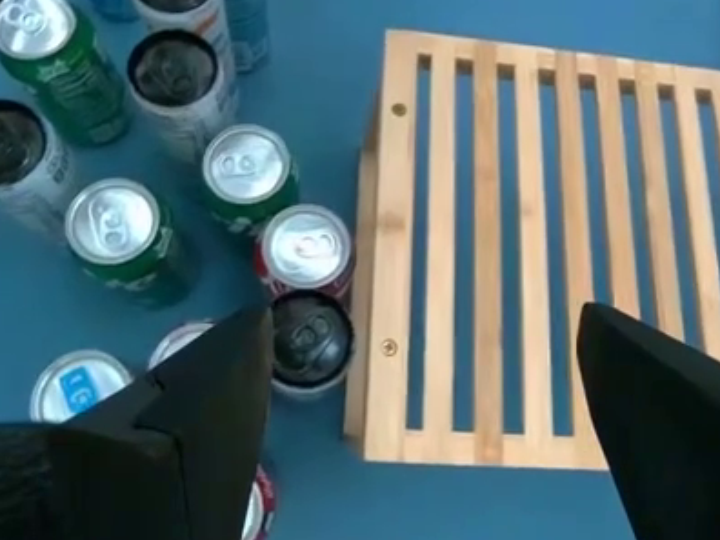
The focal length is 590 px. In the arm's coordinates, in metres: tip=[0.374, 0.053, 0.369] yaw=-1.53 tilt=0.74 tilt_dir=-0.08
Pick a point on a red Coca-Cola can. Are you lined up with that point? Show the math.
Red Coca-Cola can: pixel (306, 239)
Where the gripper would land, going straight down: (341, 425)
Error right in the picture ≈ -0.030 m
Error up in the picture ≈ 0.105 m
Picture right, in the arm's axes = (cos(yaw), sin(yaw)) = (cos(-1.53), sin(-1.53)) = (0.041, -0.999)
Picture up, in the arm's axes = (-sin(yaw), cos(yaw)) = (0.999, 0.041)
Move = error right · picture right + error up · picture up = -0.030 · (0.041, -0.999) + 0.105 · (0.999, 0.041) = (0.104, 0.034) m
Target = tip + move = (0.374, 0.053) + (0.104, 0.034) = (0.478, 0.087) m
Distance to move = √(0.104² + 0.034²) = 0.109 m
Lined up (within 0.02 m)? 0.109 ≥ 0.02, so no
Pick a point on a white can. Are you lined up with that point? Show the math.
White can: pixel (180, 93)
Where the gripper would land, going straight down: (341, 425)
Error right in the picture ≈ -0.110 m
Error up in the picture ≈ 0.182 m
Picture right, in the arm's axes = (cos(yaw), sin(yaw)) = (cos(-1.53), sin(-1.53)) = (0.041, -0.999)
Picture up, in the arm's axes = (-sin(yaw), cos(yaw)) = (0.999, 0.041)
Move = error right · picture right + error up · picture up = -0.110 · (0.041, -0.999) + 0.182 · (0.999, 0.041) = (0.177, 0.117) m
Target = tip + move = (0.374, 0.053) + (0.177, 0.117) = (0.551, 0.170) m
Distance to move = √(0.177² + 0.117²) = 0.212 m
Lined up (within 0.02 m)? 0.212 ≥ 0.02, so no
